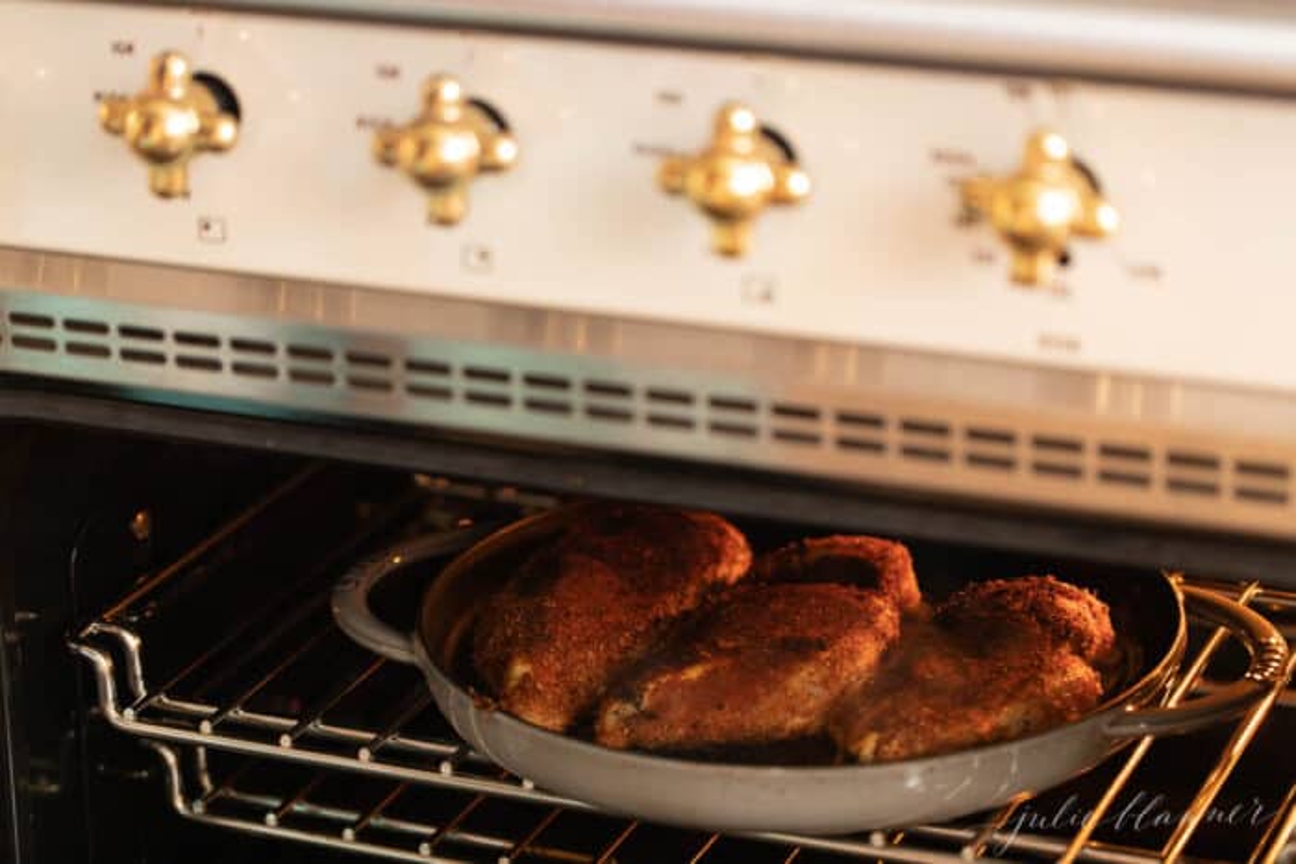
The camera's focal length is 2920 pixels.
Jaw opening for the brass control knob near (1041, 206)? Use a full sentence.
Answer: In reality, the brass control knob near (1041, 206) is 2.0 inches wide.
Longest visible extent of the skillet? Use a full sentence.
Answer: Measured along its longest side, the skillet is about 14.6 inches.
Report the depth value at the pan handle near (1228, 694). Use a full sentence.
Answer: The range from the camera to the pan handle near (1228, 694) is 46.2 inches.
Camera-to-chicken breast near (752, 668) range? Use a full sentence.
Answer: From where the picture was taken, the chicken breast near (752, 668) is about 47.8 inches away.
